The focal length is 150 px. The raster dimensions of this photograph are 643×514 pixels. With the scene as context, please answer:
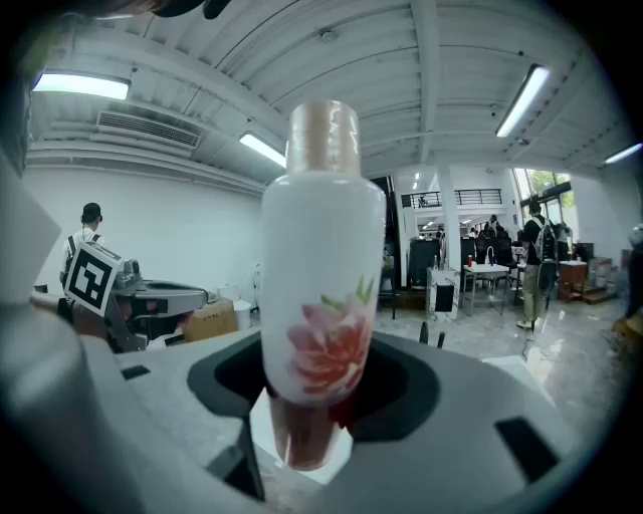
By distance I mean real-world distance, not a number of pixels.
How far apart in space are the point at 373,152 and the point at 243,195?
2.567 metres

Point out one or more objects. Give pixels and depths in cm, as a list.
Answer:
- bottle [323, 291]: 4.3 cm

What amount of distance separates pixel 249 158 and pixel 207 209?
1112mm

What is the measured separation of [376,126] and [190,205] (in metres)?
2.981

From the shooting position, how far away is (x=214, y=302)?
168.4 cm

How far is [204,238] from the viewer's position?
2.142m

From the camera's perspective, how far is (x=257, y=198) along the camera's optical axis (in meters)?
3.074

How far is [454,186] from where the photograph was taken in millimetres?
2155

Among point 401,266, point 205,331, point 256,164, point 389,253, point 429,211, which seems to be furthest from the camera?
point 429,211

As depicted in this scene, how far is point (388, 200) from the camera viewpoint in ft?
11.236

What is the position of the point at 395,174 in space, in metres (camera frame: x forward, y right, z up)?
(2.562, 1.482, 1.574)

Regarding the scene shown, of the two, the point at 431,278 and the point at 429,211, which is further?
the point at 429,211

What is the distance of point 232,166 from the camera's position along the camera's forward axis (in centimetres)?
223.6

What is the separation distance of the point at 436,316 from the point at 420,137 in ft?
9.005

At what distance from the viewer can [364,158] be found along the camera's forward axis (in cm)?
242.9

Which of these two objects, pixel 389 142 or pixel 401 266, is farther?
pixel 401 266

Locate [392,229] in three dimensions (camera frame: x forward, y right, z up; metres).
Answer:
(3.826, 1.975, 0.697)

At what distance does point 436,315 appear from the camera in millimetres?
1918
